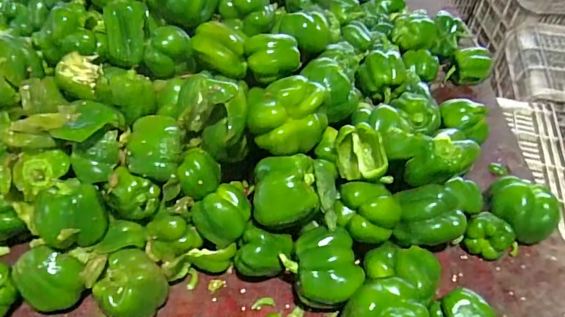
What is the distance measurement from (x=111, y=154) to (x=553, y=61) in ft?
3.23

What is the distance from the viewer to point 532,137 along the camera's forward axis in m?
0.80

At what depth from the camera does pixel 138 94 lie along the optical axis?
53.7cm

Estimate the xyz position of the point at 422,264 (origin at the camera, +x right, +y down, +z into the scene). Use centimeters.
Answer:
(17.9, 13.5, 53.4)

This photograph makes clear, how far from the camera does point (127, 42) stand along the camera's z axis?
0.57 metres

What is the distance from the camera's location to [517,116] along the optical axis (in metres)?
0.86

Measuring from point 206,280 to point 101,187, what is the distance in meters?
0.19

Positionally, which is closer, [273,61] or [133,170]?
[133,170]

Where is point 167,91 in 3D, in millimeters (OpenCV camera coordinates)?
(-158, -93, 570)

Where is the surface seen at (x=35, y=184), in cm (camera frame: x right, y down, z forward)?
(-30.3, 3.2, 50.7)

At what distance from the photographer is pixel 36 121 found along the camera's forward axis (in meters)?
0.49

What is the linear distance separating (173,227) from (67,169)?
15.2 centimetres

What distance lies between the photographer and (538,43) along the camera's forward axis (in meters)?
1.03

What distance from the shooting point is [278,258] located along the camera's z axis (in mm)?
537

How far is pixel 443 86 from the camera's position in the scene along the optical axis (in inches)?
34.36

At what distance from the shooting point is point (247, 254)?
538 millimetres

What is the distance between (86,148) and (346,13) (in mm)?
556

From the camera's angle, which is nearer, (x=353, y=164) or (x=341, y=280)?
(x=341, y=280)

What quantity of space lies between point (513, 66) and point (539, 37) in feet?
0.36

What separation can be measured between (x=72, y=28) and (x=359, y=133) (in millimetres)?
405

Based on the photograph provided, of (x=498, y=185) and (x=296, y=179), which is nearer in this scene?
(x=296, y=179)
